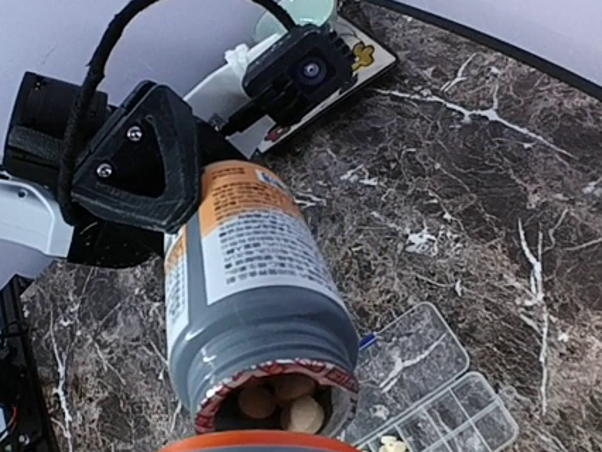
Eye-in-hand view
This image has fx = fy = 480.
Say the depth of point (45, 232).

about 31.8 centimetres

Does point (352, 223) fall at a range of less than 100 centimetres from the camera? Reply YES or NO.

YES

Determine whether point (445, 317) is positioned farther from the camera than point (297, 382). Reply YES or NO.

YES

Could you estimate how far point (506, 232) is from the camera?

about 40.8 centimetres

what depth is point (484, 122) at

about 47.7 centimetres

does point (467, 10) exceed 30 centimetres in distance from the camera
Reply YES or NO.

YES

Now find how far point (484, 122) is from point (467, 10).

about 18.3 centimetres

